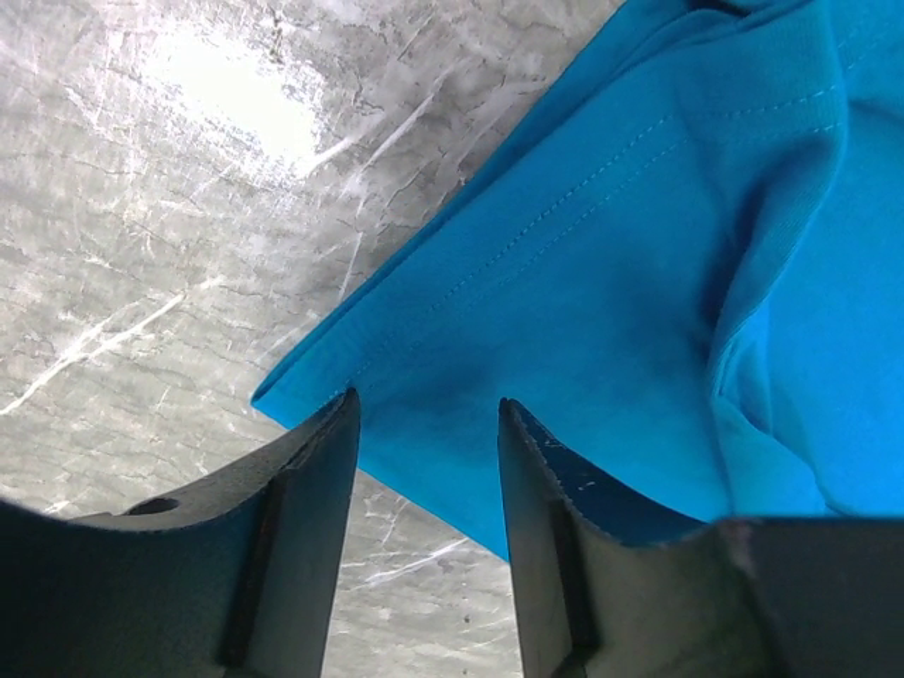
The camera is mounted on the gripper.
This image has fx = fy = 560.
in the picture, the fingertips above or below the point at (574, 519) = above
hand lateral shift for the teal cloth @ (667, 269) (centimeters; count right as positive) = 6.2
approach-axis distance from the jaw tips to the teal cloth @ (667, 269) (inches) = 1.0
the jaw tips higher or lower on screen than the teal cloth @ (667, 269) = lower
